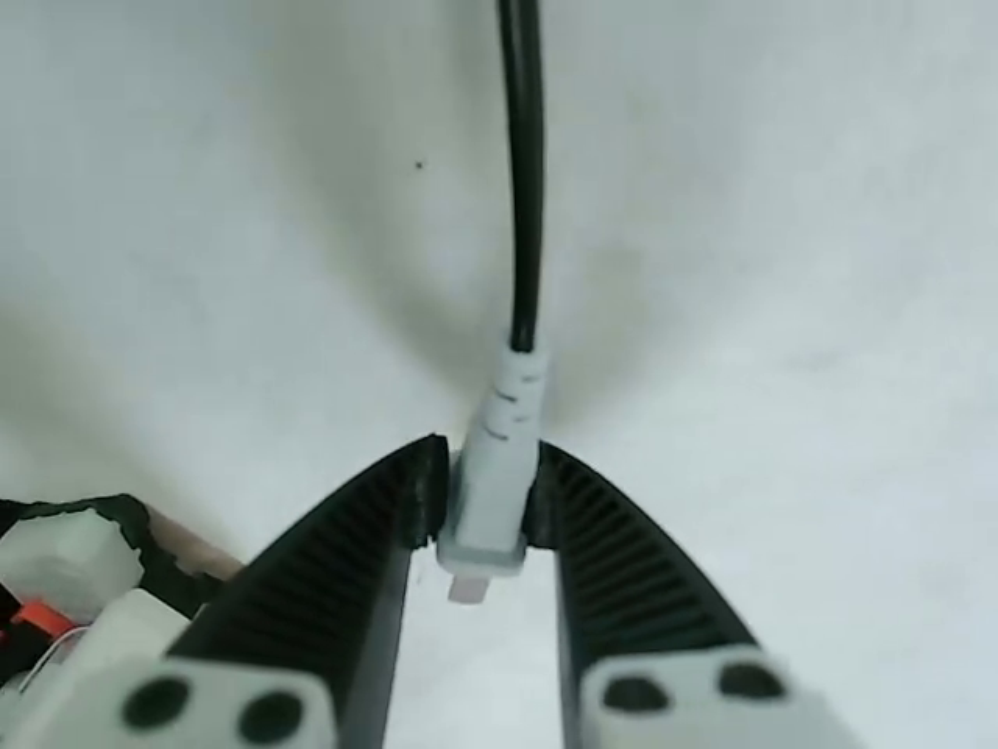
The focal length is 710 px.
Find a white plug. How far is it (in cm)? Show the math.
Location: (479, 545)
Edge pixels: (455, 468), (534, 480)
Size in pixels = √((534 - 455)² + (480 - 468)²) = 80 px
True size ≈ 1.4 cm
Depth = focal length × true size / size in pixels = 710 × 1.4 / 80 = 12.4 cm
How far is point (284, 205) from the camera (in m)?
0.11
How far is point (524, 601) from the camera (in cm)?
17.1
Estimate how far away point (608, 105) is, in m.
0.09
